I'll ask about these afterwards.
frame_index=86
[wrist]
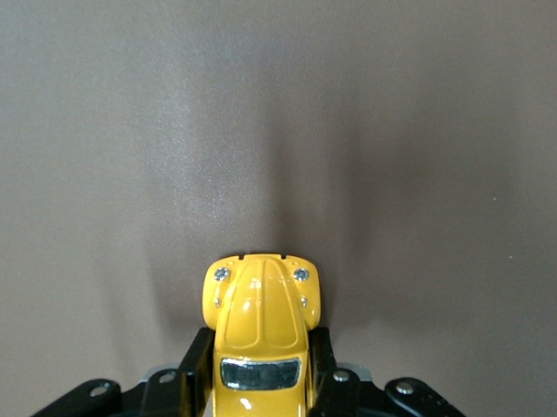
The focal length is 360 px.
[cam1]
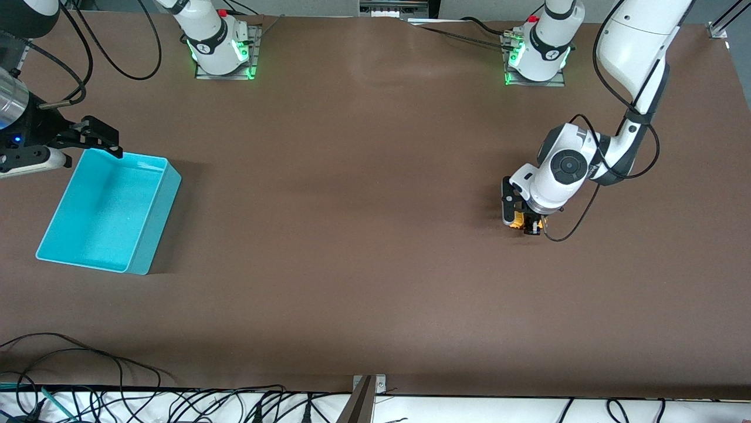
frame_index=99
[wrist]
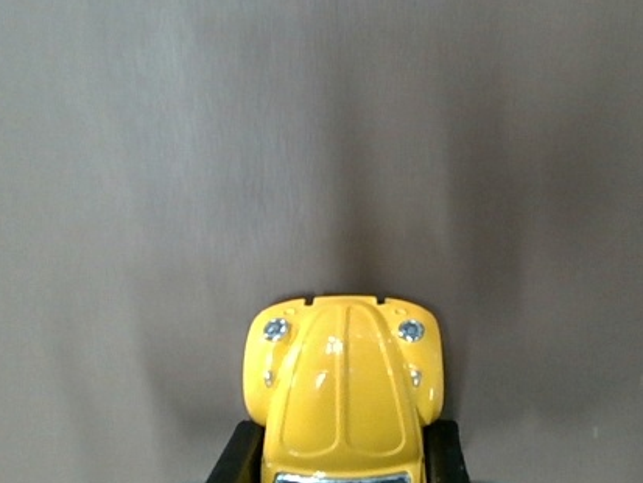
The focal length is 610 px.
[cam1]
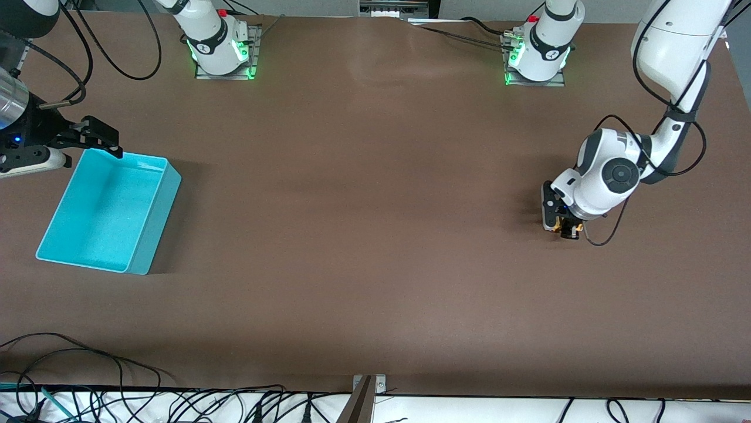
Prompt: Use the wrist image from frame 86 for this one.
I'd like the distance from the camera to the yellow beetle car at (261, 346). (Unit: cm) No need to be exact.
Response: 12 cm.

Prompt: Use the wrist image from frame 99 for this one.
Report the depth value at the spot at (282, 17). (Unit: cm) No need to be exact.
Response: 14 cm.

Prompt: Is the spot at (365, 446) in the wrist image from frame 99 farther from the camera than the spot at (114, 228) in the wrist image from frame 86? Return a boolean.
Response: False

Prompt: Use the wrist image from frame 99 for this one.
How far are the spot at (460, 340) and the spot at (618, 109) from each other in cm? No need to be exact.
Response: 7 cm.

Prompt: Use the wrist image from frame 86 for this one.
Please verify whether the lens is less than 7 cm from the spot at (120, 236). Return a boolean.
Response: False

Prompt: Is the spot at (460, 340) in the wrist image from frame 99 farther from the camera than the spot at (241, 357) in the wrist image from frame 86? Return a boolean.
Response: True

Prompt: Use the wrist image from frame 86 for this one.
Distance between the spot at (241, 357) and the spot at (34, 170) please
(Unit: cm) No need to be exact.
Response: 11 cm.

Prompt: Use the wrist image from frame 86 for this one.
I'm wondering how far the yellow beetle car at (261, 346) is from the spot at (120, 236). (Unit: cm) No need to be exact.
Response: 8 cm.

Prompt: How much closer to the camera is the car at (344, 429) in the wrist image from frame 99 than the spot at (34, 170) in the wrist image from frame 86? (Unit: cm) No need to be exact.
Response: 2 cm.

